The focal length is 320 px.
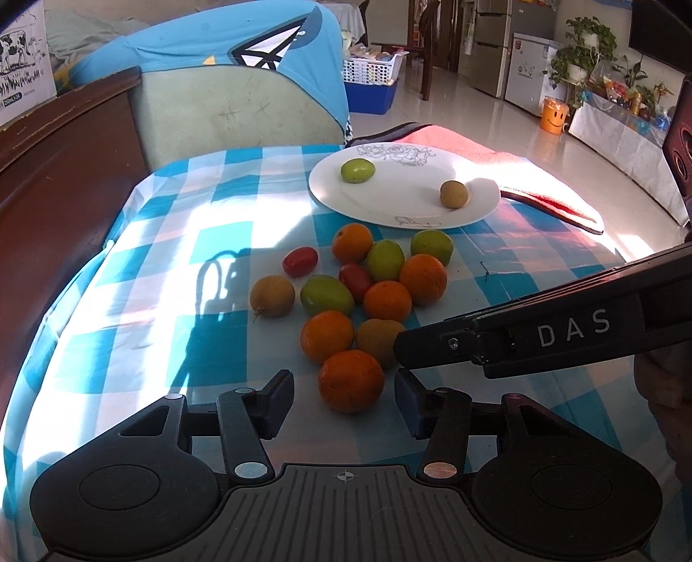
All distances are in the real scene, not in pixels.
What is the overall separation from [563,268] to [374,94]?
1.709 meters

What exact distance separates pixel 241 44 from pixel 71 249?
0.329 metres

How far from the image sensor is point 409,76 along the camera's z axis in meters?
2.668

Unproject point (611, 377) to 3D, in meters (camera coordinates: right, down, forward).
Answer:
(0.195, 0.058, 0.173)

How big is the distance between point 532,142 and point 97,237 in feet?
6.845

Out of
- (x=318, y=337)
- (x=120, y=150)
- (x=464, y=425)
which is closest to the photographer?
(x=464, y=425)

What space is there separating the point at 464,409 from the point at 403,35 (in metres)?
4.837

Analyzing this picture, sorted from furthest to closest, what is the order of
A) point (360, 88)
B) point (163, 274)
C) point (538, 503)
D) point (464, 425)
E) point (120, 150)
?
point (360, 88) → point (120, 150) → point (163, 274) → point (464, 425) → point (538, 503)

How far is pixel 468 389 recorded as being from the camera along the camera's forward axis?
175 millimetres

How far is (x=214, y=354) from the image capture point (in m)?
0.192

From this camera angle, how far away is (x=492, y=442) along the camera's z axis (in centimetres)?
15.1

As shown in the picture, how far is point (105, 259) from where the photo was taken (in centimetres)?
26.9

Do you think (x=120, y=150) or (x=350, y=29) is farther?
(x=350, y=29)

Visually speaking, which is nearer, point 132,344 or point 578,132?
point 132,344

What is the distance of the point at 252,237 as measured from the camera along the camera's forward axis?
276 mm

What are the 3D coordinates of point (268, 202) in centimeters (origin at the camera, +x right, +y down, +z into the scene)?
(-8.2, -10.1, 32.1)

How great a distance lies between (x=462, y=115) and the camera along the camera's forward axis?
177.9cm

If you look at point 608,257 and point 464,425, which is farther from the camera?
point 608,257

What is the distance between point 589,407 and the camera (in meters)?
0.159

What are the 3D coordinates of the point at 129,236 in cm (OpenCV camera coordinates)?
(-24.3, -6.9, 29.7)

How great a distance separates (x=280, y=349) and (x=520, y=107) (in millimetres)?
3162

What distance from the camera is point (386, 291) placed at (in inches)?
7.67

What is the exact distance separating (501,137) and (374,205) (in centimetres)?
172.1
